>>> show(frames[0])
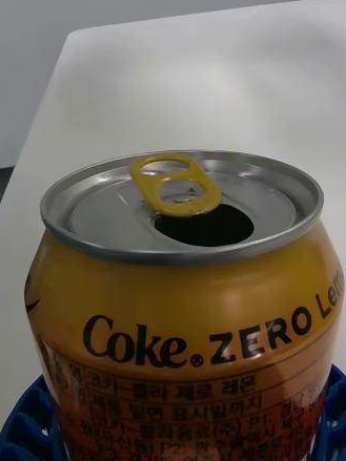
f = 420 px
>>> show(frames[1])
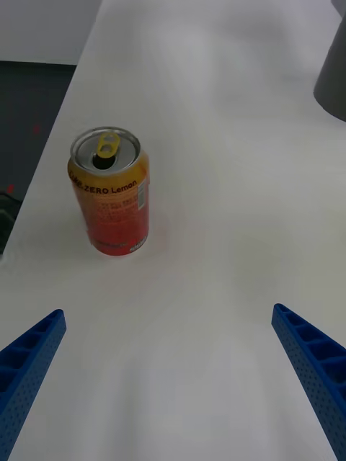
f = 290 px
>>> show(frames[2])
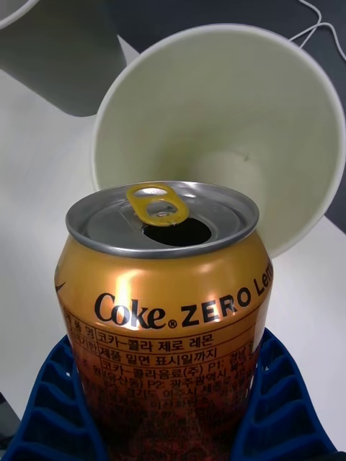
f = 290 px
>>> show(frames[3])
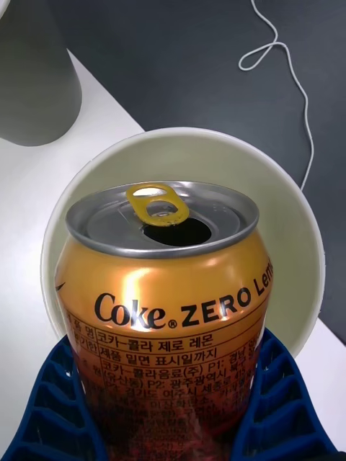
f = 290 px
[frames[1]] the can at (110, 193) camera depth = 215 millimeters
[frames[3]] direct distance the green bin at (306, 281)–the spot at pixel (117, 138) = 353 millimeters
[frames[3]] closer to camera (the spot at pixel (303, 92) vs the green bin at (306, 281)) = The green bin at (306, 281)
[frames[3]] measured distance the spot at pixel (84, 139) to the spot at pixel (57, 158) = 52 millimeters
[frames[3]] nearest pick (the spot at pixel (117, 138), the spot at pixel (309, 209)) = The spot at pixel (309, 209)
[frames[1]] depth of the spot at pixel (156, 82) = 498 millimeters
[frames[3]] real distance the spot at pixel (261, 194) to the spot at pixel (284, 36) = 434 millimeters
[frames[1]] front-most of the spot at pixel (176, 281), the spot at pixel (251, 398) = The spot at pixel (251, 398)
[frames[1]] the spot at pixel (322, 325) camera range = 281 millimeters
